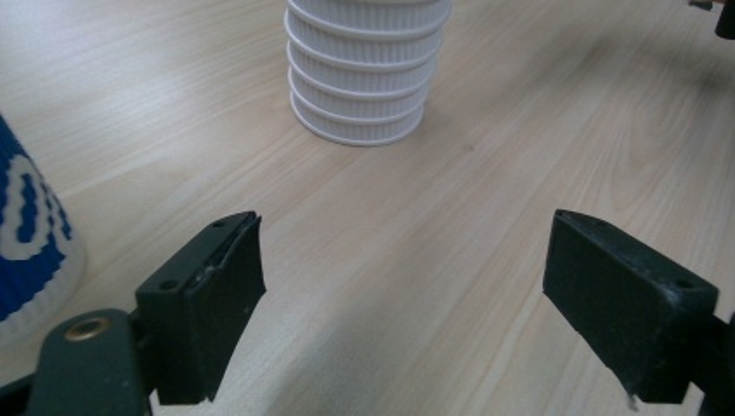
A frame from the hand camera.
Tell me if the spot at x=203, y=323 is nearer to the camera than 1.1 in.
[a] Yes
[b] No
[b]
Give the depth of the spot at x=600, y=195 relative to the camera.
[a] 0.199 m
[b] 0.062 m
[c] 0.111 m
[a]
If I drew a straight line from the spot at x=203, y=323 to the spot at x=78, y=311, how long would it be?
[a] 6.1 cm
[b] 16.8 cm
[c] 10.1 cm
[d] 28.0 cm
[c]
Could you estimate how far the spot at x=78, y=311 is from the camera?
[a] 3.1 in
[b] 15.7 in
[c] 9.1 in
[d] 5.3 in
[d]
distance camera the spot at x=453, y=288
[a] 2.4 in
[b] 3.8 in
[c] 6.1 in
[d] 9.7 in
[c]
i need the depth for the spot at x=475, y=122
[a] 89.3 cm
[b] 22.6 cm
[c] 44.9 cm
[b]
